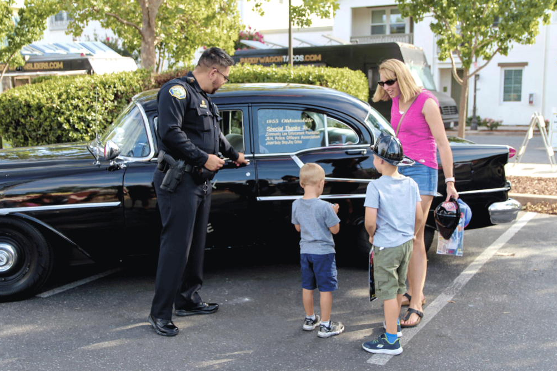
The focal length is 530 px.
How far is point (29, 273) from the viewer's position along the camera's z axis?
4073 millimetres

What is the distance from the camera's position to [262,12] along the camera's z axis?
1024 cm

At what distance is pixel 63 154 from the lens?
4.60 meters

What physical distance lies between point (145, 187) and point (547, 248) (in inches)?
158

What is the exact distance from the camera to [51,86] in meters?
8.01

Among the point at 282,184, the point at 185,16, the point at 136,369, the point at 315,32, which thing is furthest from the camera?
the point at 315,32

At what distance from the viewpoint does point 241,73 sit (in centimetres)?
857

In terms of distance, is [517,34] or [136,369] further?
[517,34]

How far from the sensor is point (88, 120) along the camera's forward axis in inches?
320

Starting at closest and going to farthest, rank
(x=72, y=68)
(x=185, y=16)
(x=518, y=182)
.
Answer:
(x=518, y=182)
(x=185, y=16)
(x=72, y=68)

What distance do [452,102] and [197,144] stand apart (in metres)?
15.2

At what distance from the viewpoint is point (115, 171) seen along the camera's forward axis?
13.4ft

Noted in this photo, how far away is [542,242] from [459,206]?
2.53 meters

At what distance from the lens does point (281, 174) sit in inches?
170

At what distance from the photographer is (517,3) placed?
29.4 feet

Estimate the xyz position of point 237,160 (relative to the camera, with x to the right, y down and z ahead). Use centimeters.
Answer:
(-30, -19, 401)

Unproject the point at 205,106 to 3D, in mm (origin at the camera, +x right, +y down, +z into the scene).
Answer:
(-489, -524, 3564)

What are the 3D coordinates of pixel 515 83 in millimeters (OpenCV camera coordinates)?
(9991, -4317, 22536)

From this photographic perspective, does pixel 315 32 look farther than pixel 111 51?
Yes

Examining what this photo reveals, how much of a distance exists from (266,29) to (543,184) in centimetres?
2134

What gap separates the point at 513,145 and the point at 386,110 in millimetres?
4126

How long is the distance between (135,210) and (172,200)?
720 mm

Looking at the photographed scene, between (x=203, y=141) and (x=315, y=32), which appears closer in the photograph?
(x=203, y=141)
